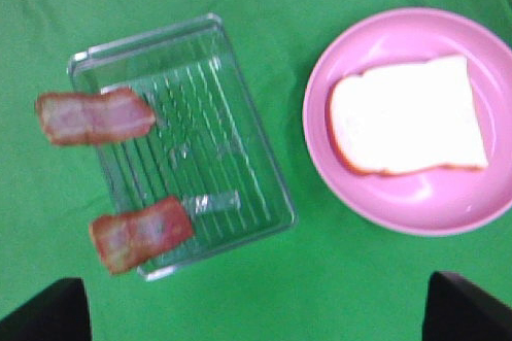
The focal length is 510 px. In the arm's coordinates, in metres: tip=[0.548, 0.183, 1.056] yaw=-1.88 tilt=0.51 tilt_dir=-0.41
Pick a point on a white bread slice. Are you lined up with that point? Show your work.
White bread slice: pixel (403, 117)
Where the gripper would land: (227, 266)
Gap right in the picture ≈ 0.151 m
Gap up in the picture ≈ 0.130 m
Picture right, in the arm's axes = (cos(yaw), sin(yaw)) = (cos(-1.88), sin(-1.88)) = (-0.304, -0.953)
Picture up, in the arm's axes = (-sin(yaw), cos(yaw)) = (0.953, -0.304)
Move = gap right × picture right + gap up × picture up = 0.151 × (-0.304, -0.953) + 0.130 × (0.953, -0.304) = (0.078, -0.183) m
Goal = tip + move = (0.548, 0.183) + (0.078, -0.183) = (0.626, 0.000) m
Distance to move = √(0.078² + (-0.183)²) = 0.199 m
Lined up (within 0.02 m)? 0.199 ≥ 0.02, so no
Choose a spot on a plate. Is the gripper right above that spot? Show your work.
Plate: pixel (435, 202)
Where the gripper would land: (227, 266)
Gap right in the picture ≈ 0.184 m
Gap up in the picture ≈ 0.058 m
Picture right, in the arm's axes = (cos(yaw), sin(yaw)) = (cos(-1.88), sin(-1.88)) = (-0.304, -0.953)
Picture up, in the arm's axes = (-sin(yaw), cos(yaw)) = (0.953, -0.304)
Move = gap right × picture right + gap up × picture up = 0.184 × (-0.304, -0.953) + 0.058 × (0.953, -0.304) = (-0.001, -0.193) m
Goal = tip + move = (0.548, 0.183) + (-0.001, -0.193) = (0.547, -0.010) m
Distance to move = √((-0.001)² + (-0.193)²) = 0.193 m
Lined up (within 0.02 m)? 0.193 ≥ 0.02, so no
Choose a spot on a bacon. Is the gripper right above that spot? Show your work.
Bacon: pixel (75, 117)
Where the gripper would land: (227, 266)
Gap right in the picture ≈ -0.117 m
Gap up in the picture ≈ 0.111 m
Picture right, in the arm's axes = (cos(yaw), sin(yaw)) = (cos(-1.88), sin(-1.88)) = (-0.304, -0.953)
Picture up, in the arm's axes = (-sin(yaw), cos(yaw)) = (0.953, -0.304)
Move = gap right × picture right + gap up × picture up = -0.117 × (-0.304, -0.953) + 0.111 × (0.953, -0.304) = (0.141, 0.078) m
Goal = tip + move = (0.548, 0.183) + (0.141, 0.078) = (0.689, 0.261) m
Distance to move = √(0.141² + 0.078²) = 0.161 m
Lined up (within 0.02 m)? 0.161 ≥ 0.02, so no
